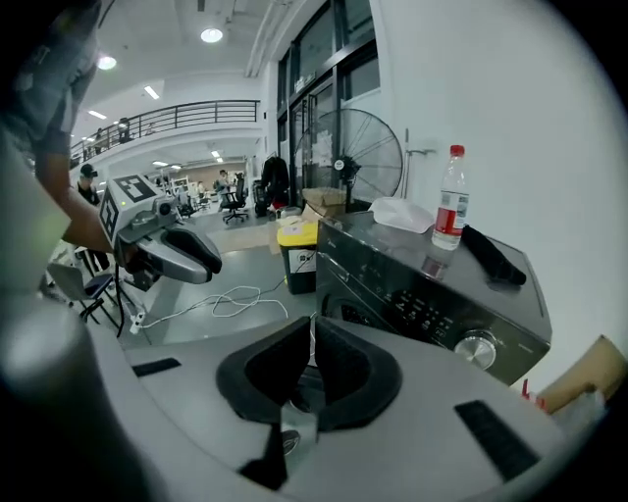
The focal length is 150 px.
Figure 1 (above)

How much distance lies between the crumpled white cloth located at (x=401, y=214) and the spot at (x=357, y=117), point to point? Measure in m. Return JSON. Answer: {"result_m": 1.70}
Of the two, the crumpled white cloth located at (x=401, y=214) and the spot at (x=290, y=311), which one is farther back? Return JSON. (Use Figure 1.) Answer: {"result": "spot at (x=290, y=311)"}
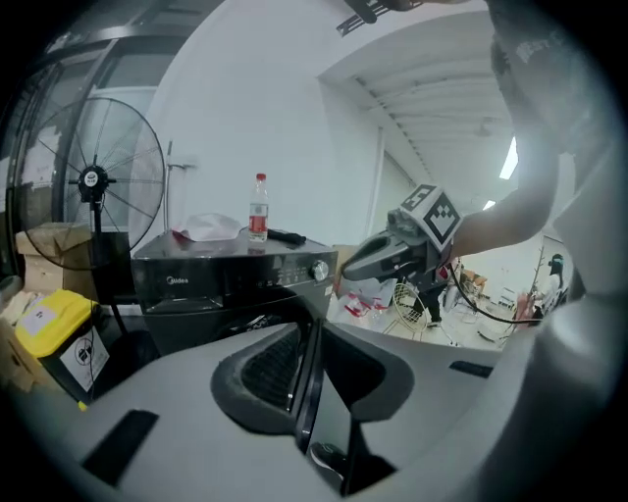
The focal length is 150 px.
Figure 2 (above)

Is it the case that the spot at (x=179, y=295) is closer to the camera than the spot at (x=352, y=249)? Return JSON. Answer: {"result": true}
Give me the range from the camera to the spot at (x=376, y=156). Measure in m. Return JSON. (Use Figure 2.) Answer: {"result_m": 1.70}
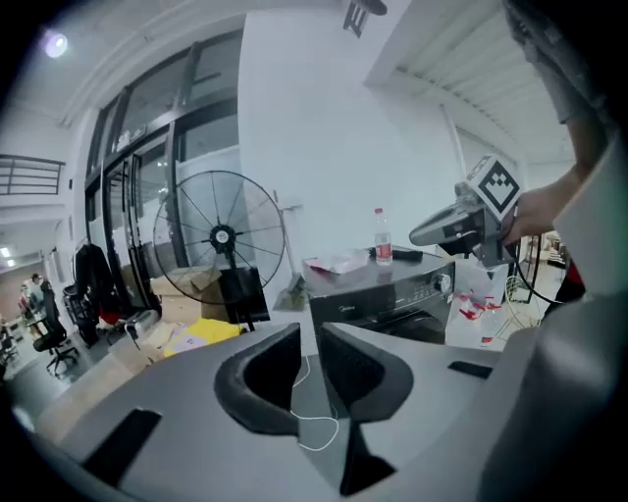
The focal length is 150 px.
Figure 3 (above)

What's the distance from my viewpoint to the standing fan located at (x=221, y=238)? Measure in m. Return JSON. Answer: {"result_m": 0.76}
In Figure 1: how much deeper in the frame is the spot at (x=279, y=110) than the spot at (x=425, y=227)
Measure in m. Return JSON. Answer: {"result_m": 2.58}
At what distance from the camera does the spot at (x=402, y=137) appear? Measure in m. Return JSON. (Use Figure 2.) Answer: {"result_m": 1.81}
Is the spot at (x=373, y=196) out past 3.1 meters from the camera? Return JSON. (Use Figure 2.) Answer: {"result": false}
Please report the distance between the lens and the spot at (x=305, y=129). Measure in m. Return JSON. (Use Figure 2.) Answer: {"result_m": 1.04}
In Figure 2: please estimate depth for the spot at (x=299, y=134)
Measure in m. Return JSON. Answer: {"result_m": 1.02}
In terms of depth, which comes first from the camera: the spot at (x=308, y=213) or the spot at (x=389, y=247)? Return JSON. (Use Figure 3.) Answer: {"result": "spot at (x=389, y=247)"}
